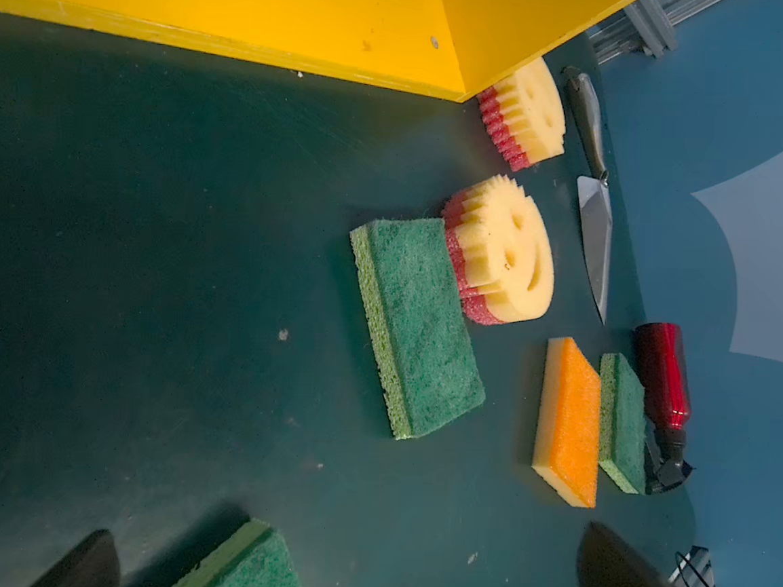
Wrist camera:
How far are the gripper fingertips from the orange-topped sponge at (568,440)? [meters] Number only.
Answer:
0.331
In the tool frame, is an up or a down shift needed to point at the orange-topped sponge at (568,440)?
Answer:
down
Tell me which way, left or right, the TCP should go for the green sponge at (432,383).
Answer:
right
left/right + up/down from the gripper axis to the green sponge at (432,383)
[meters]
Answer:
0.052 right and 0.075 down
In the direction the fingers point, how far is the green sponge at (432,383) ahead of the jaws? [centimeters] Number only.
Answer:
14.8
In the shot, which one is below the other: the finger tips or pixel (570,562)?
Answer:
pixel (570,562)
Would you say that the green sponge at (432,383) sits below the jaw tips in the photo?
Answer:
no
